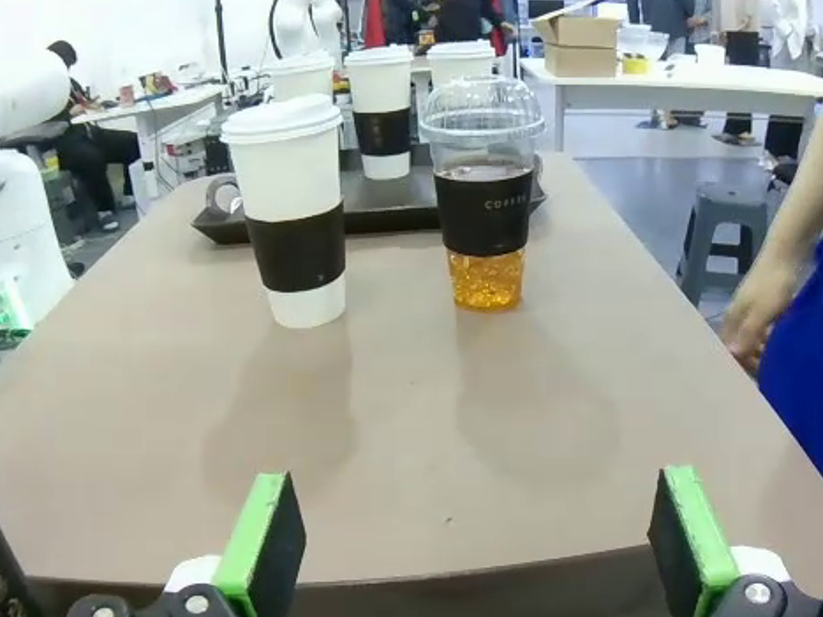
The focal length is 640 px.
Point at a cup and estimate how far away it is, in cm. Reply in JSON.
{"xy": [282, 140], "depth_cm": 40.9}
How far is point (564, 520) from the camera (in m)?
0.303
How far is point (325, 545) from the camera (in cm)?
29.0
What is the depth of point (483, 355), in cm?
44.7
